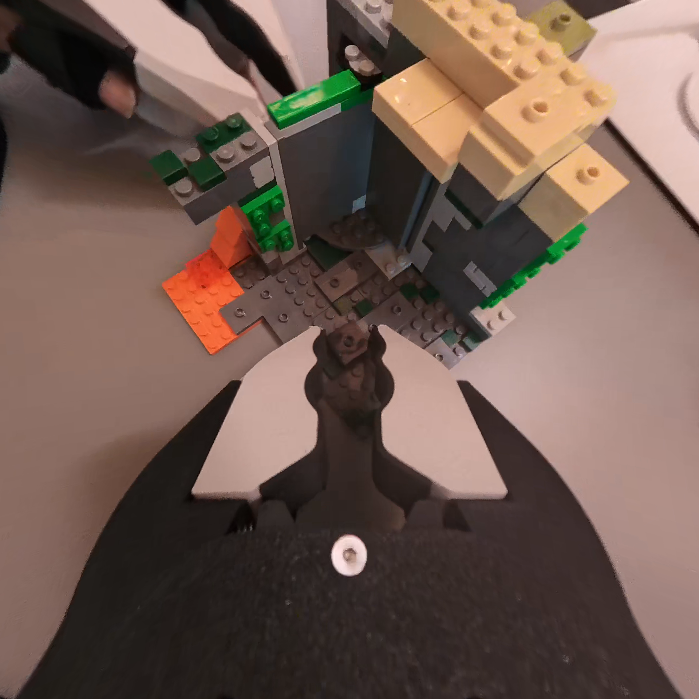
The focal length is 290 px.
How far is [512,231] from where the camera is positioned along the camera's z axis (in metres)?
0.096

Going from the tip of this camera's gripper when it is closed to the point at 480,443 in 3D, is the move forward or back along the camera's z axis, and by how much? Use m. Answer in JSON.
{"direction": "back", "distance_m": 0.071}

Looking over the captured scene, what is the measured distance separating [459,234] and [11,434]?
221 millimetres

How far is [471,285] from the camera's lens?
0.129 metres

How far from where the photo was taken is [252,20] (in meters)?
0.120

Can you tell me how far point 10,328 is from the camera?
14.9cm

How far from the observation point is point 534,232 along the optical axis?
9.0cm

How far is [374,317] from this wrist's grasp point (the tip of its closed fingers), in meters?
0.016

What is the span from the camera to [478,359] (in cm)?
15.5

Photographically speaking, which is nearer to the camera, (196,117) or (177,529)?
(177,529)

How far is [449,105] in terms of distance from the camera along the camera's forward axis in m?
0.081

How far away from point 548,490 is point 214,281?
0.527 ft

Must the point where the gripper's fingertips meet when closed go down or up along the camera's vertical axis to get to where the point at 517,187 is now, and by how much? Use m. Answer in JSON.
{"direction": "up", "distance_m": 0.032}

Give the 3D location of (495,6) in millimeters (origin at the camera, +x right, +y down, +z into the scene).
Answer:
(38, -88, 76)

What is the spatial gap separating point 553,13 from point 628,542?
0.209 metres

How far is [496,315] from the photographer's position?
0.142 m

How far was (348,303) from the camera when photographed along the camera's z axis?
0.152 metres

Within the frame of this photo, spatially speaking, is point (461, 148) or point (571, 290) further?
point (571, 290)

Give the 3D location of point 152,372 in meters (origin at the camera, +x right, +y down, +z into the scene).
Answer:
(-0.099, 0.012, 0.148)

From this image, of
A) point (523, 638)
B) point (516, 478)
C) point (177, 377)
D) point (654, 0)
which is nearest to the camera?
point (523, 638)

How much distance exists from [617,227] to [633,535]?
16.8cm

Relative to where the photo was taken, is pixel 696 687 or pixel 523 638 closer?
pixel 523 638

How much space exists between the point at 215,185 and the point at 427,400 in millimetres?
92

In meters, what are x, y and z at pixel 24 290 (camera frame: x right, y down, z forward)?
(-0.171, -0.031, 0.154)

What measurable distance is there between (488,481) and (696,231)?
0.235 m

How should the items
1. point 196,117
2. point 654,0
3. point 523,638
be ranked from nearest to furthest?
point 523,638
point 196,117
point 654,0

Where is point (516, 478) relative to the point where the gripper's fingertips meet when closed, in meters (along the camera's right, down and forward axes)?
(0.037, 0.037, -0.078)
